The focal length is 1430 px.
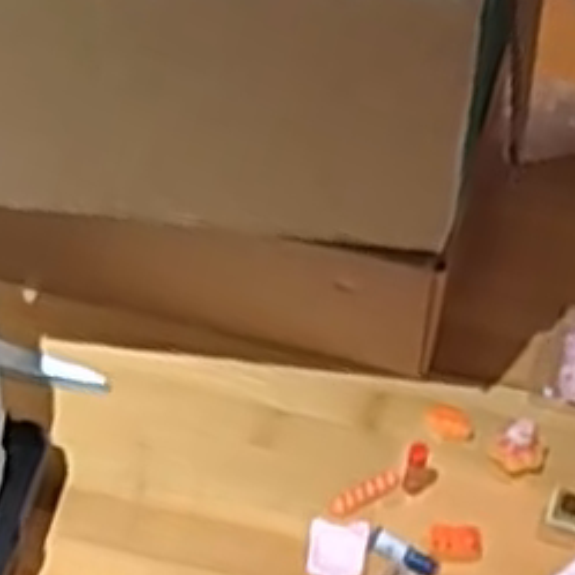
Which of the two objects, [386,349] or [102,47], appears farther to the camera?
[386,349]

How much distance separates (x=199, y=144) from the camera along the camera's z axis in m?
0.531

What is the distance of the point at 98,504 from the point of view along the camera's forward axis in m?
0.612

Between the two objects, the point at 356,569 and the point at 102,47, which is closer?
the point at 102,47

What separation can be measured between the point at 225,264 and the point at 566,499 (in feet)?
0.600

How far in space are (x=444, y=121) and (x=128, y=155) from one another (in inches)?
4.77

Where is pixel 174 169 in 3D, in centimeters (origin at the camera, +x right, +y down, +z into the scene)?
(-4.2, -4.4, 53.9)

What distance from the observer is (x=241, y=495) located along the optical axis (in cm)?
61.5

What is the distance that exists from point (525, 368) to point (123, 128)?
0.735 feet

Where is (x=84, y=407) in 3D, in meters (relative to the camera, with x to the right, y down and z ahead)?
(-0.090, 0.054, 0.640)

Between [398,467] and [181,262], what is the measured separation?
135mm

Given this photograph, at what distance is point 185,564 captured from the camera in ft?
1.953

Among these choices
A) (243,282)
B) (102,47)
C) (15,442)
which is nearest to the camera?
(102,47)

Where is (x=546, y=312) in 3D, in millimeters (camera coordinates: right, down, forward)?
(124, 12, 680)

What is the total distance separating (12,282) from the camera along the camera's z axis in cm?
66.0

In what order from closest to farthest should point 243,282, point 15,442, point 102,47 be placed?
point 102,47, point 15,442, point 243,282

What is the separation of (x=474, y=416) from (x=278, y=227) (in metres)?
0.145

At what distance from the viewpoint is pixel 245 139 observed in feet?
1.724

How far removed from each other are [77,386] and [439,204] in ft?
0.697

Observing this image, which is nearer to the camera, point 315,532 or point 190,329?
point 315,532

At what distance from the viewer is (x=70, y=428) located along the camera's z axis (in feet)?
2.072

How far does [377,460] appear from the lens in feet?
2.039

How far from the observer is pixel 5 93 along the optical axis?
0.521 meters
